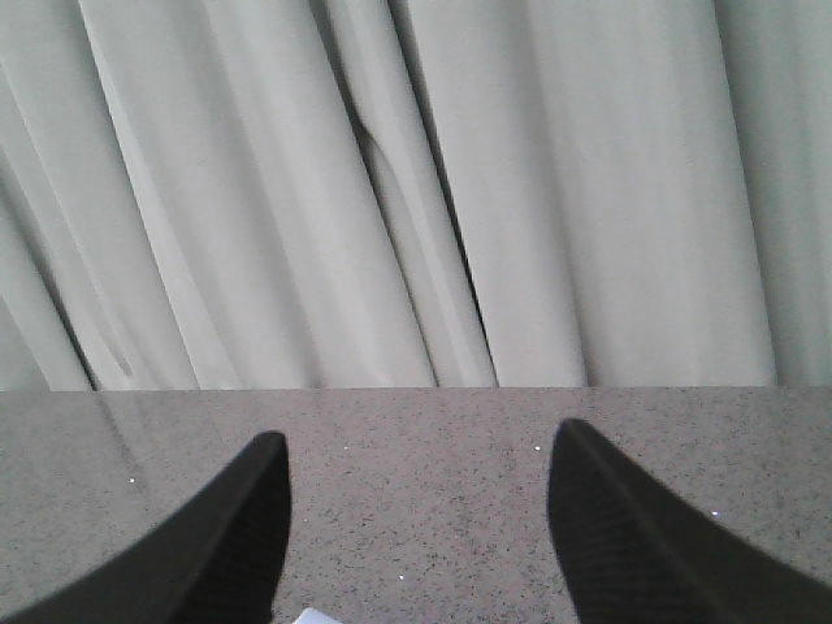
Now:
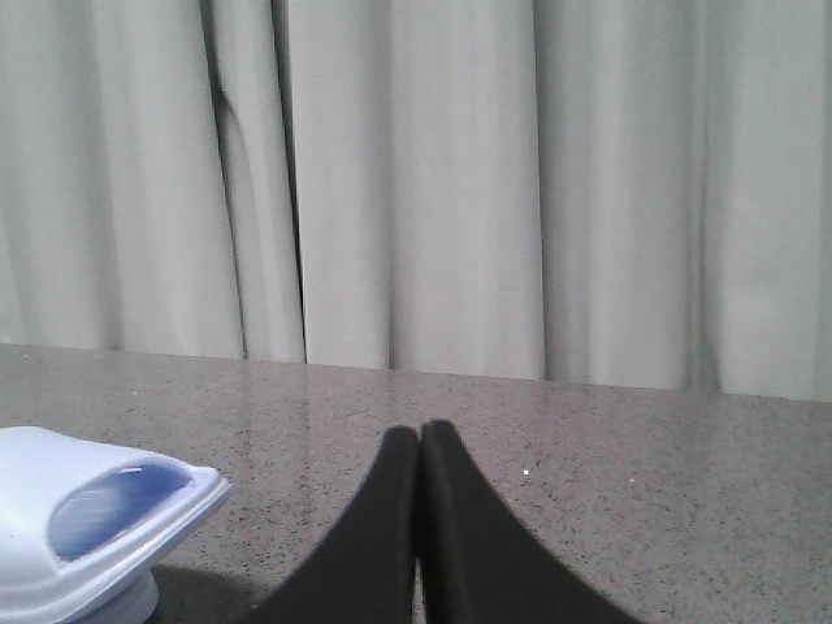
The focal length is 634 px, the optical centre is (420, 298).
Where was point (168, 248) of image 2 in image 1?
[344, 290]
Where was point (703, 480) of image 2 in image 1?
out of view
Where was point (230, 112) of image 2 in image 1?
[375, 146]
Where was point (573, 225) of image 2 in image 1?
[795, 201]
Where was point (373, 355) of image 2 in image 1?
[568, 371]
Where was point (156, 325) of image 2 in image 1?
[348, 359]
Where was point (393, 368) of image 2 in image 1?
[592, 385]
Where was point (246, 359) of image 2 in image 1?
[438, 386]
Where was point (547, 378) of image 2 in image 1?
[781, 384]
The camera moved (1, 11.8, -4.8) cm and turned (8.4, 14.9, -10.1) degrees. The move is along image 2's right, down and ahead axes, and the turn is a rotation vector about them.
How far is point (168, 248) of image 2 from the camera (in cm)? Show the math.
Match in image 1: (344, 290)
Lens distortion: small
Without the rotation = (344, 290) rotated by (-8.4, -14.9, 10.1) degrees = (161, 357)
Disparity in y = 357 - 248 = 109 px
Pixels from centre = 357 - 298 = 59 px
Depth = (focal length * move down - pixels from centre * move ahead) / disparity = (634 * 11.8 - 59 * (-4.8)) / 109 = (7481.2 - (-283.2)) / 109 = 7764.4 / 109 = 71.2 cm
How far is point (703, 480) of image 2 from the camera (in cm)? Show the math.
Match in image 1: out of view, so can't triangulate
Estimated depth ≈ 45.0 cm
